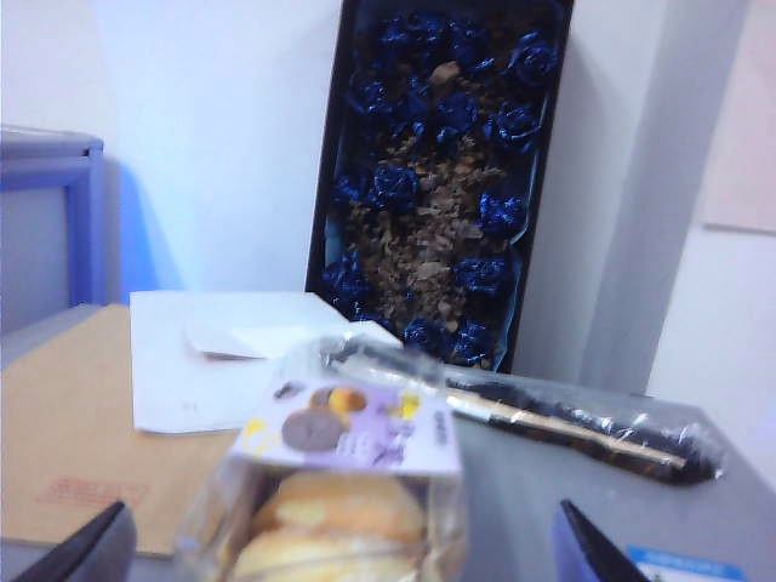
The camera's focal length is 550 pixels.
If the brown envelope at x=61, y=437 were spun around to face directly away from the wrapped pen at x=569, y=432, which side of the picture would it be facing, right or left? left
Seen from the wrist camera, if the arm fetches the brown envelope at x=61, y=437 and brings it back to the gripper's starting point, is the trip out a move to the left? yes
